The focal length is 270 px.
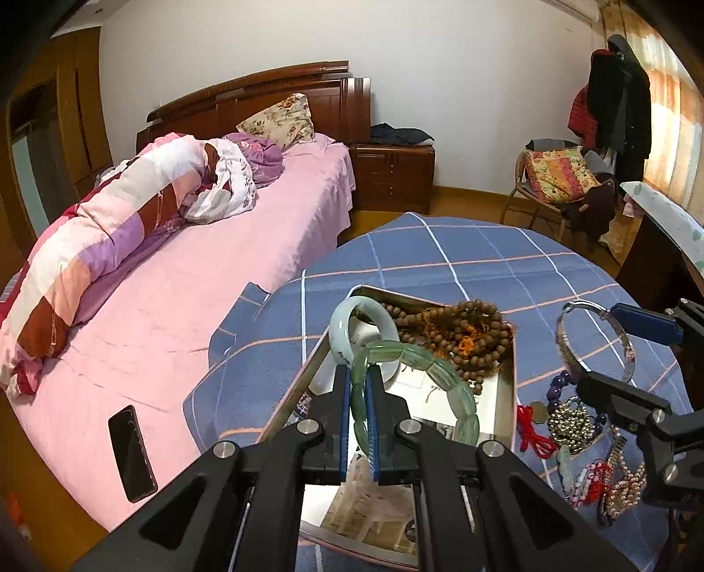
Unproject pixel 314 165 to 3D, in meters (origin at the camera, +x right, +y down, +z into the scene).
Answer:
(-0.197, -0.677, 1.189)

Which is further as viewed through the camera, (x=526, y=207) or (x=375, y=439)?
(x=526, y=207)

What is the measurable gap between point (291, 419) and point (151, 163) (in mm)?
869

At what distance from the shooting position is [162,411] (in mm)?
325

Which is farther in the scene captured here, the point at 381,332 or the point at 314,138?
the point at 314,138

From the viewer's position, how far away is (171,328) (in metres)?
0.451

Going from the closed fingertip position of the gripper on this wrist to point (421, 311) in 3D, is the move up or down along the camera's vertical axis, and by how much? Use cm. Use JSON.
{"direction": "up", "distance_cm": 2.8}

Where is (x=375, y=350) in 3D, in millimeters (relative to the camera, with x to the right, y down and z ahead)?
(9, 21, 122)

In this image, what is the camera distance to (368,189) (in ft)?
5.338

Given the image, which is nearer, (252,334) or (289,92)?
(252,334)

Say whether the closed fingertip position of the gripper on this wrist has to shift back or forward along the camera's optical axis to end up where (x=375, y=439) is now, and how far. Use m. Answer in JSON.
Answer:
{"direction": "back", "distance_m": 0.055}

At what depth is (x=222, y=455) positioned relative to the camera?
0.061 meters

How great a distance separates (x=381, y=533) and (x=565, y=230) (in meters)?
1.425

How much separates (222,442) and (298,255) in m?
0.650

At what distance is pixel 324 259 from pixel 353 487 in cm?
26.3

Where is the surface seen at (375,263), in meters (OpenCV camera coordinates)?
(0.024, -0.049, 0.328)

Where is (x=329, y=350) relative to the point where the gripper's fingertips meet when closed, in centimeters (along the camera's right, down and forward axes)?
(-2.1, 0.3, 9.0)

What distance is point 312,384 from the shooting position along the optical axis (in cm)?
20.2

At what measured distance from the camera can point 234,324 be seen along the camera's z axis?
0.445 metres

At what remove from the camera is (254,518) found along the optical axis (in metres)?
0.042

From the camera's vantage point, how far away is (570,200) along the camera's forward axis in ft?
3.214

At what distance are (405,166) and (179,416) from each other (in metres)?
1.661

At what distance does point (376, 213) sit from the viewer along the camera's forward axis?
5.598 ft

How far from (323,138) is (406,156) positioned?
0.521 metres

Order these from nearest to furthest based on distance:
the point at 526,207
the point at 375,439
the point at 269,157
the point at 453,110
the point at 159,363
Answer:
the point at 375,439
the point at 159,363
the point at 269,157
the point at 453,110
the point at 526,207

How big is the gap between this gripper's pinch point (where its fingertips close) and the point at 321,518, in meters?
0.104

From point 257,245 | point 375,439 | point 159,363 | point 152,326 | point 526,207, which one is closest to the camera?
point 375,439
